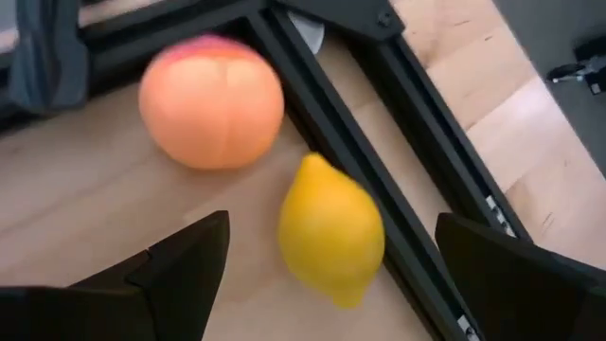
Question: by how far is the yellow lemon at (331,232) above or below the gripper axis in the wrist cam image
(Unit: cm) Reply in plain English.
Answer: I'd say 0.7 centimeters down.

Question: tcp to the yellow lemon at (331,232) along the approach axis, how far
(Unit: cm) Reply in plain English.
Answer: It's 0.7 centimeters.

